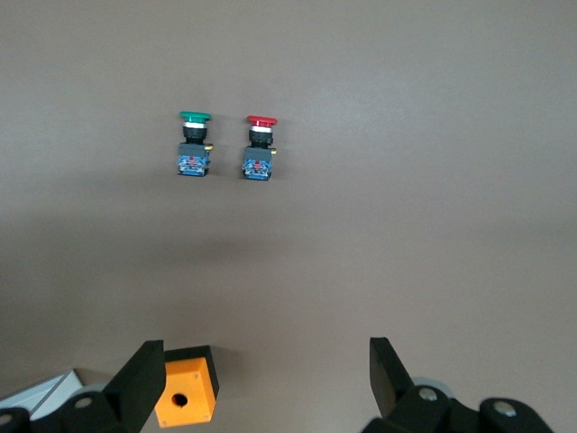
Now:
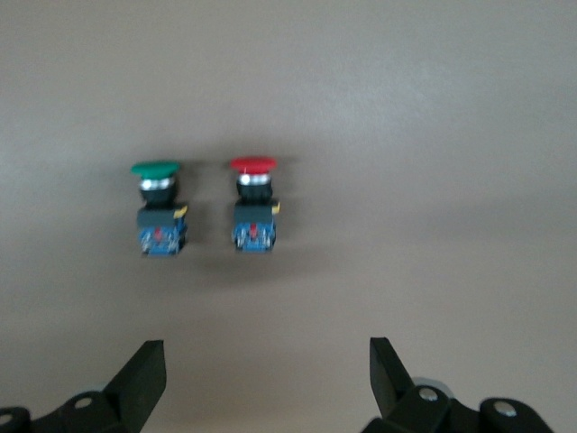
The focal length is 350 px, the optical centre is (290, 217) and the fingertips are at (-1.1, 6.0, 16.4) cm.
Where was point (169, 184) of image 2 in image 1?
[203, 127]
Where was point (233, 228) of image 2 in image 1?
[243, 163]
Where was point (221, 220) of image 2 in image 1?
[234, 159]
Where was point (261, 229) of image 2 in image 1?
[262, 165]
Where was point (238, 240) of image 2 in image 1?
[246, 171]
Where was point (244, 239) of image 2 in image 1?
[250, 170]
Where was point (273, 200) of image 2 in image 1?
[272, 148]
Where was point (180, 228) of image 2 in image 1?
[207, 160]
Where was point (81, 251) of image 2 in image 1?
[133, 169]
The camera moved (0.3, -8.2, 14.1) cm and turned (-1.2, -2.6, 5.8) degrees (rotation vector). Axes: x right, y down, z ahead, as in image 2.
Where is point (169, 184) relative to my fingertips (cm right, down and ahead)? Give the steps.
In image 1: (203, 127)
Lens distortion: small
With the camera's turn undone = (203, 127) rotated by (1.2, 2.6, -5.8) degrees = (210, 129)
Disparity in y = 129 - 184 = -55 px
Pixels from centre = 129 - 217 = -88 px
Depth = (focal length * move down - pixels from centre * move ahead) / disparity = (350 * (-8.2) - (-88) * 14.1) / (-55) = (-2870 - (-1240.8)) / (-55) = -1629.2 / (-55) = 29.6 cm
Right of the camera = (x - centre x) * depth / focal length = (169 - 290) * 29.6 / 350 = -10.2 cm
Down from the camera = (y - centre y) * depth / focal length = (184 - 217) * 29.6 / 350 = -2.8 cm
From the fingertips = (right, down, depth) - fingertips = (-10.2, -2.8, 29.6) - (-1.1, 6.0, 16.4) = (-9.1, -8.8, 13.2) cm
Between the fingers? no
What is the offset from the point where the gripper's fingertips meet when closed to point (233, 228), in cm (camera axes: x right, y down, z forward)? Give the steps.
In image 1: (243, 163)
Lens distortion: small
With the camera's turn undone = (243, 163) rotated by (1.2, 2.6, -5.8) degrees = (253, 160)
Disparity in y = 160 - 228 = -68 px
Pixels from centre = 160 - 217 = -57 px
Depth = (focal length * move down - pixels from centre * move ahead) / disparity = (350 * (-8.2) - (-57) * 14.1) / (-68) = (-2870 - (-803.7)) / (-68) = -2066.3 / (-68) = 30.4 cm
Right of the camera = (x - centre x) * depth / focal length = (233 - 290) * 30.4 / 350 = -5.0 cm
Down from the camera = (y - centre y) * depth / focal length = (228 - 217) * 30.4 / 350 = 1.0 cm
From the fingertips = (right, down, depth) - fingertips = (-5.0, 1.0, 30.4) - (-1.1, 6.0, 16.4) = (-3.9, -5.0, 14.0) cm
Between the fingers? no
